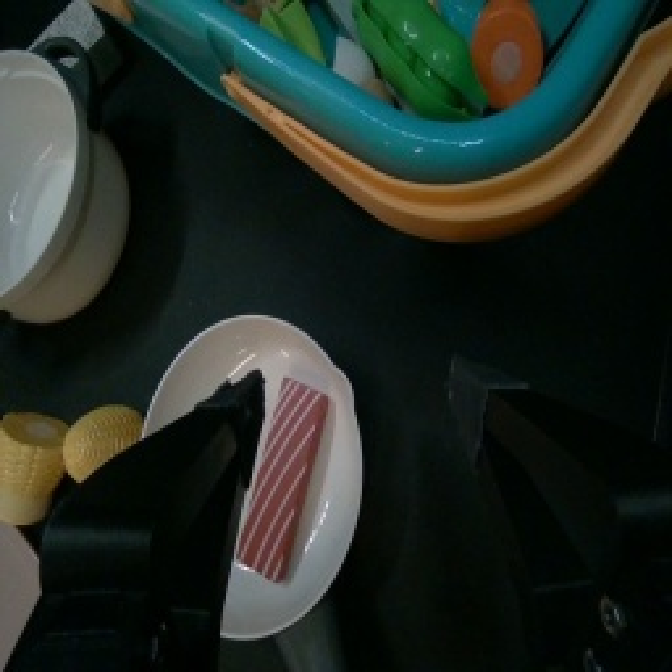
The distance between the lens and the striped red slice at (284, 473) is 8.3 inches.
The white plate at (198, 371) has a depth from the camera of 8.9 inches.
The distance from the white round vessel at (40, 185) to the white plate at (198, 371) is 6.7 inches.
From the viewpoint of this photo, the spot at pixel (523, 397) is 4.3 inches away.
